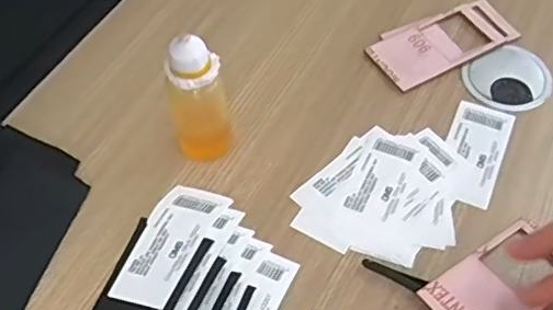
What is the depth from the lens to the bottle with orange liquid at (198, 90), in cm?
38.6
